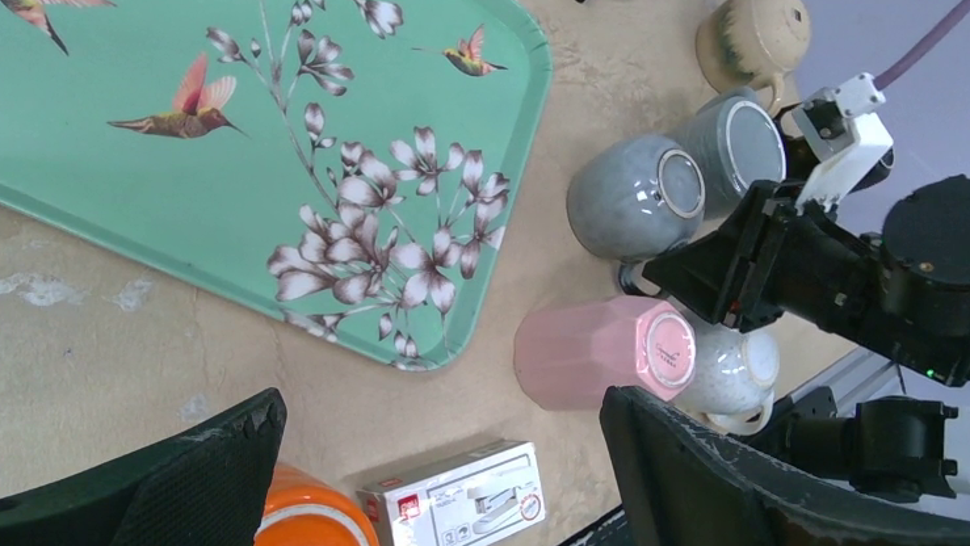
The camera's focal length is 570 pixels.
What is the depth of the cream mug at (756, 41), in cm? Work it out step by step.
Actual span: about 10.4 cm
Endpoints: (706, 19), (799, 61)
Span in the image = sqrt((799 - 706)^2 + (61 - 19)^2) = 102 px
Depth = focal length * actual span / span in the image = 570 * 10.4 / 102 = 58.1 cm
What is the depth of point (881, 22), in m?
0.671
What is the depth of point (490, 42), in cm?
44.5
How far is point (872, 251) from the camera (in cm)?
32.4
